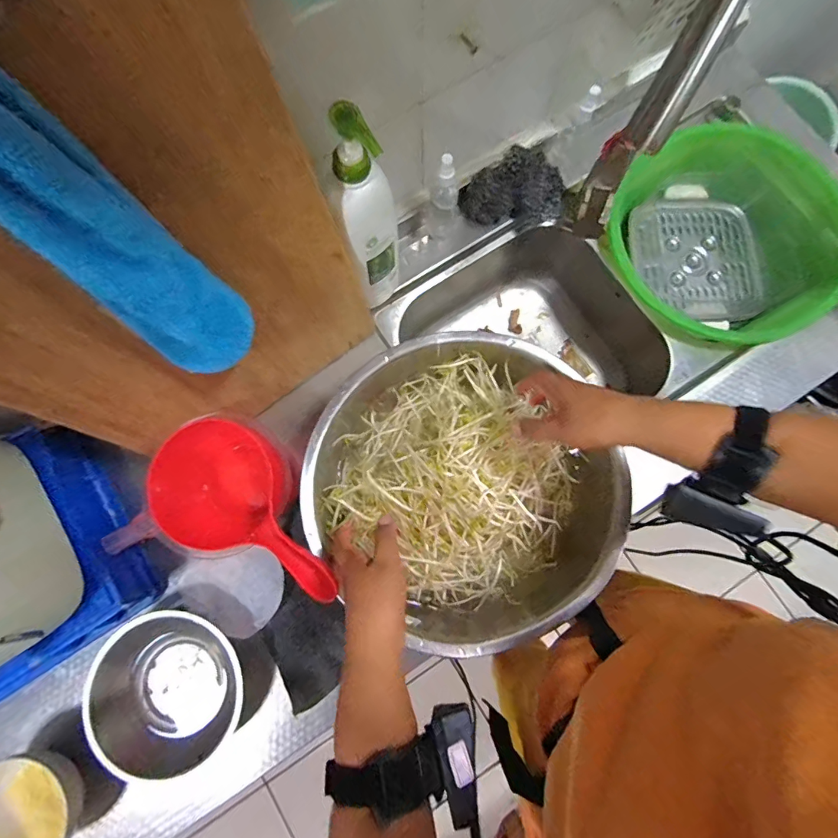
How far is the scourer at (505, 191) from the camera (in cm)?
66.7
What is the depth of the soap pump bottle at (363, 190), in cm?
51.5
